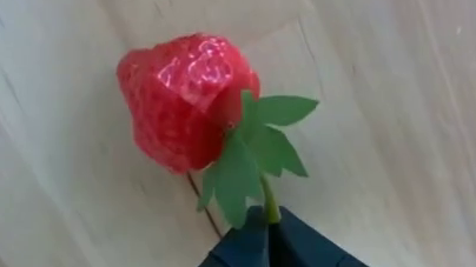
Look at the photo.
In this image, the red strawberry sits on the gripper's left.
